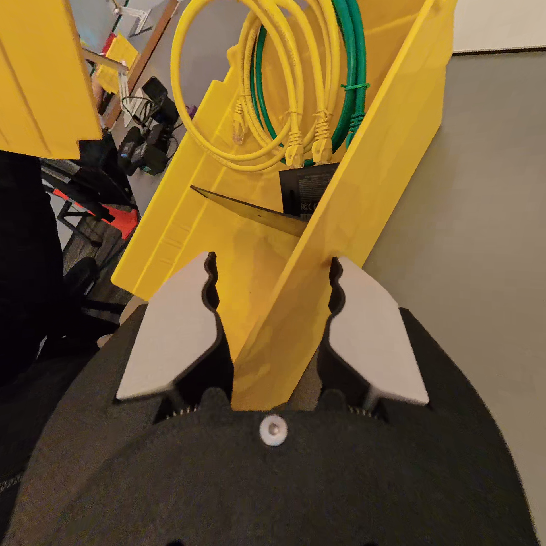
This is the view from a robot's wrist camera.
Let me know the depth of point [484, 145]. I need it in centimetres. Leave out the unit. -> 16.4
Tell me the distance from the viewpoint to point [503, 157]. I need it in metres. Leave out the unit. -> 0.156
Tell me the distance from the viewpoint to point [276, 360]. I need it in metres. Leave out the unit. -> 0.140
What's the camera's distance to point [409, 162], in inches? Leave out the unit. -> 6.5
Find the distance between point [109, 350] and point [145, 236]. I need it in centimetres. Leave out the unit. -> 19.5
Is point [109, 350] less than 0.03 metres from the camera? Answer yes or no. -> No.
